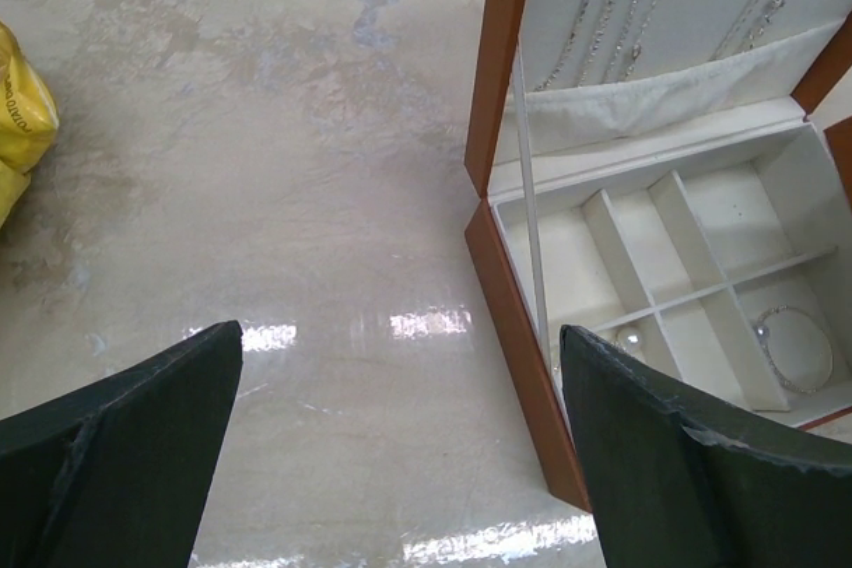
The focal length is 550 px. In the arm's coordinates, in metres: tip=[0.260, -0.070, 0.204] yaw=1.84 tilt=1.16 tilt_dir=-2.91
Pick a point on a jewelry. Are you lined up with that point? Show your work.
Jewelry: at (763, 332)
Where the gripper would land, going straight down: (382, 384)
Gap right in the image: about 0.254 m
Gap up in the image: about 0.035 m
Image right, in the arm's axes = (cos(yaw), sin(yaw)) = (cos(1.84), sin(1.84)) = (-0.266, 0.964)
Image up, in the arm's axes = (-sin(yaw), cos(yaw)) = (-0.964, -0.266)
Move = gap right * image right + gap up * image up = 0.254 * (-0.266, 0.964) + 0.035 * (-0.964, -0.266) = (-0.101, 0.236) m
New position = tip + move = (0.260, -0.070) + (-0.101, 0.236) = (0.159, 0.166) m
Distance to move = sqrt((-0.101)^2 + 0.236^2) = 0.257 m
Lined up (within 0.02 m)? 0.257 >= 0.02, so no
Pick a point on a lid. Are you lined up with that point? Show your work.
Lid: at (654, 16)
Where the gripper would land, going straight down: (382, 384)
Gap right in the image: about 0.119 m
Gap up in the image: about 0.158 m
Image right, in the arm's axes = (cos(yaw), sin(yaw)) = (cos(1.84), sin(1.84)) = (-0.266, 0.964)
Image up, in the arm's axes = (-sin(yaw), cos(yaw)) = (-0.964, -0.266)
Move = gap right * image right + gap up * image up = 0.119 * (-0.266, 0.964) + 0.158 * (-0.964, -0.266) = (-0.184, 0.073) m
New position = tip + move = (0.260, -0.070) + (-0.184, 0.073) = (0.076, 0.003) m
Distance to move = sqrt((-0.184)^2 + 0.073^2) = 0.198 m
Lined up (within 0.02 m)? 0.198 >= 0.02, so no
